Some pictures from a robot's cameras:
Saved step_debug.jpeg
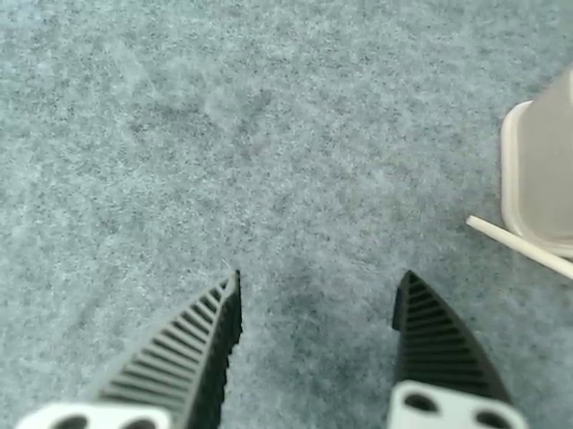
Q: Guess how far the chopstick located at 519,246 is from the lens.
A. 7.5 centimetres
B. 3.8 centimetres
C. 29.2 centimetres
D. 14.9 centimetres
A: D
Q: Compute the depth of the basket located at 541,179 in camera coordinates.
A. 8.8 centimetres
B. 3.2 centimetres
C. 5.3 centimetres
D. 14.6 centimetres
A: D
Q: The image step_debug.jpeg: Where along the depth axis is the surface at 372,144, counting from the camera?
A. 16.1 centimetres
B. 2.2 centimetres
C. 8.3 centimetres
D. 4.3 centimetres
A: A
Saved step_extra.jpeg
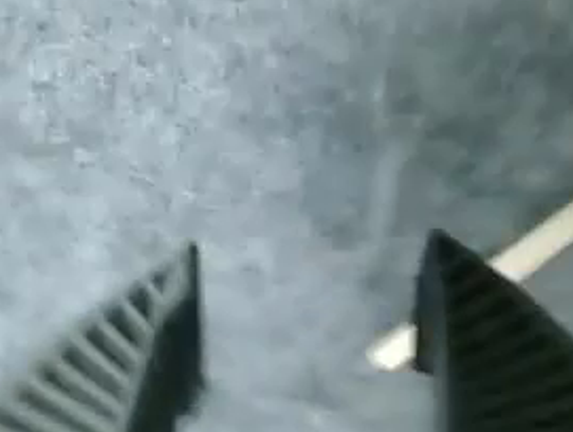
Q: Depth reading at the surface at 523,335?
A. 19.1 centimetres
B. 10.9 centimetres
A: B
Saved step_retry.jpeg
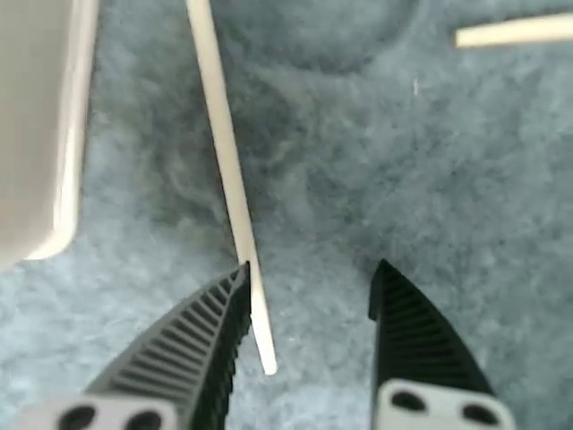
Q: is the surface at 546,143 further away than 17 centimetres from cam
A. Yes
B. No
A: B
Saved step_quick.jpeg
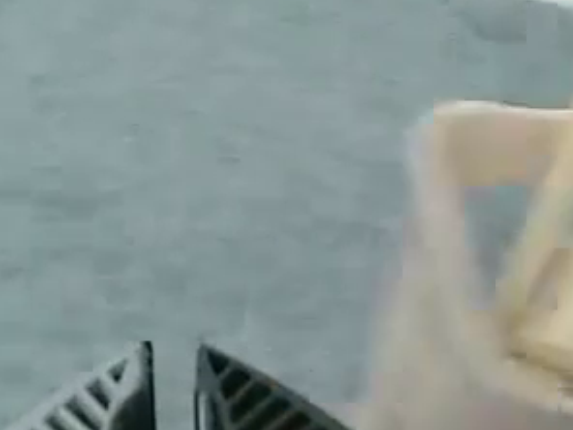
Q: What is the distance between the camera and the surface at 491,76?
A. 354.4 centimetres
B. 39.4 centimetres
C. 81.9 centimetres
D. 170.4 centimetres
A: B
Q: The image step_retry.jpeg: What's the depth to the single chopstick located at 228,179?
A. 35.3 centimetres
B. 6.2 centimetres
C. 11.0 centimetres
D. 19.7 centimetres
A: C
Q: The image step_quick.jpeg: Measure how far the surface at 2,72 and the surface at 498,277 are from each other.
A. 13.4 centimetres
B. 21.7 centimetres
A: B
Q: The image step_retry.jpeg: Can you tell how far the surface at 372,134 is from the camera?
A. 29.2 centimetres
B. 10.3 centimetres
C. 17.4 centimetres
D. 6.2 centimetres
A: B
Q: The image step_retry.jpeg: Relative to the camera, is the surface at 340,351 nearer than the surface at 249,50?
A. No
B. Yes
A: A
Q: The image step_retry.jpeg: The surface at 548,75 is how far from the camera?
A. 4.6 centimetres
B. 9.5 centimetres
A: B
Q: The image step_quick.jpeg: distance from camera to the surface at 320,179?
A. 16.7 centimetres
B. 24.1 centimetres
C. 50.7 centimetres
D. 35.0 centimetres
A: D
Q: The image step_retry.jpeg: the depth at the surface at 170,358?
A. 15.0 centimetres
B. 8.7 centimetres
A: B
